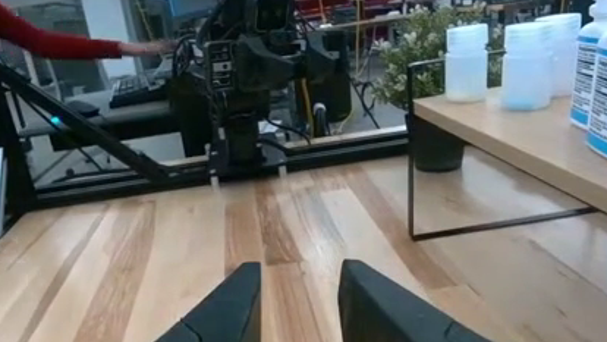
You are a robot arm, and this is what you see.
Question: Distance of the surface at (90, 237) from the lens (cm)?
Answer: 60.2

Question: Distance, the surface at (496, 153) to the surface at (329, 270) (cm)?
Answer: 20.3

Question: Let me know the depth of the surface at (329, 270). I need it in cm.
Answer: 46.2

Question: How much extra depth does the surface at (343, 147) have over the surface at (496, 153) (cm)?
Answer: 50.0

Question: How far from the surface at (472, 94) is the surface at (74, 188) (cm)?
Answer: 64.1

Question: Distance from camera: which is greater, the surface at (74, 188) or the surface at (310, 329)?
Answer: surface at (74, 188)

